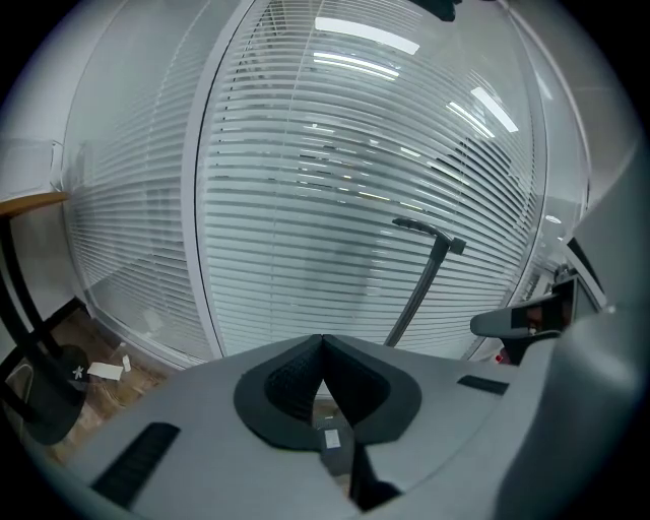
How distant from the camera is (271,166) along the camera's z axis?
8.74 inches

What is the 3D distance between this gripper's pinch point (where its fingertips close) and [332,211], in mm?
202

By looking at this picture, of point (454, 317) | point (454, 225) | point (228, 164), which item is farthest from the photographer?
point (454, 317)

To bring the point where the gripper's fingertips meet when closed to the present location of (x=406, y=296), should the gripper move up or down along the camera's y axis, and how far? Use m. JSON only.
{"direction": "down", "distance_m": 0.036}

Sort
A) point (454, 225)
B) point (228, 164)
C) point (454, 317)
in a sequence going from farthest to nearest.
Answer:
1. point (454, 317)
2. point (454, 225)
3. point (228, 164)

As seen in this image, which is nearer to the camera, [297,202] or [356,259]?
[297,202]

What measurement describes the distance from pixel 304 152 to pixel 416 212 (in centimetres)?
23.5

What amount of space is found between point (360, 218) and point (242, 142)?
24.4cm

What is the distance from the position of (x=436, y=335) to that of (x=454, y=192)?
17.77 inches

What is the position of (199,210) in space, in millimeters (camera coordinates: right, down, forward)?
(-230, -90, 231)

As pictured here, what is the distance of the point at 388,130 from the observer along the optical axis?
0.682 ft

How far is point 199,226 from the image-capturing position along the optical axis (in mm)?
240

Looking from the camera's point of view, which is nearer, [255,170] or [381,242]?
[255,170]

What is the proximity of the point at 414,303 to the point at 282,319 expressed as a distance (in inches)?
11.01

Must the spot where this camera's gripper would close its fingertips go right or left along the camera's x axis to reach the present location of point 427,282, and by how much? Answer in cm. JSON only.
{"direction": "right", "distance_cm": 14.0}

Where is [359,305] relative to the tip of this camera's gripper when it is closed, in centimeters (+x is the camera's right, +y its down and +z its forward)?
(7.3, 5.3, 23.0)

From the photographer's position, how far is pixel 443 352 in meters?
0.489

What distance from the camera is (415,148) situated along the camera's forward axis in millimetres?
220

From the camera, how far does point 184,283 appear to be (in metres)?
0.288

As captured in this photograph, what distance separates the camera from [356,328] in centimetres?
36.9

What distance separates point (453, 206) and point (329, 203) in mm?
274

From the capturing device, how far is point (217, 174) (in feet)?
0.703

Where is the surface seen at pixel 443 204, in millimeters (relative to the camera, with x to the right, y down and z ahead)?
(250, -115, 264)

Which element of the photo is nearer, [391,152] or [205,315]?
[391,152]

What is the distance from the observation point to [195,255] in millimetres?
254

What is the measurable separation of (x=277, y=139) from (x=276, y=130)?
1.7 cm

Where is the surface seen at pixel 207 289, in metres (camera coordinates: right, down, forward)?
(-0.259, 0.068, 0.290)
